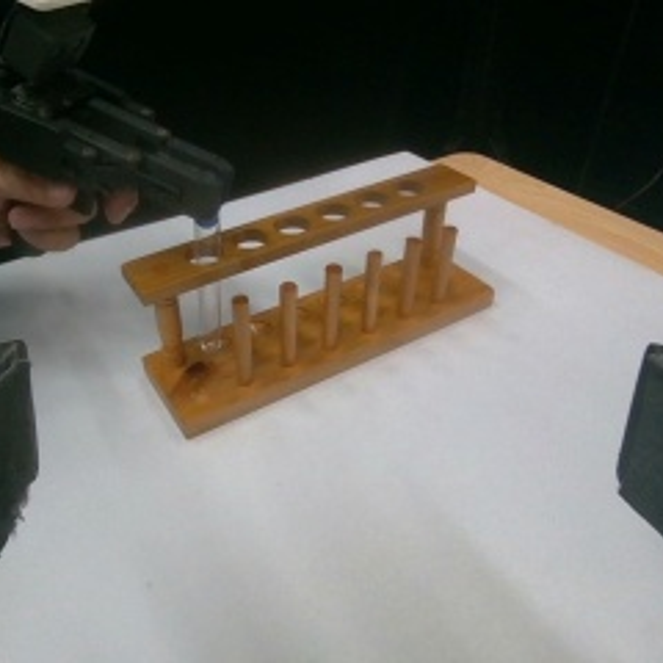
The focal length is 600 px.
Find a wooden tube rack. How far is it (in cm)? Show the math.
Location: (296, 341)
Edge pixels: (287, 211), (341, 371)
Span in pixels = √((341 - 287)² + (371 - 211)²) = 169 px
Real span ≈ 10.5 cm
Depth = focal length · real span / span in pixels = 600 · 10.5 / 169 = 37.3 cm
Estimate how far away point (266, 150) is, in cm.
139.2
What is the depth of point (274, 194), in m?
0.59
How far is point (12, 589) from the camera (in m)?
0.28
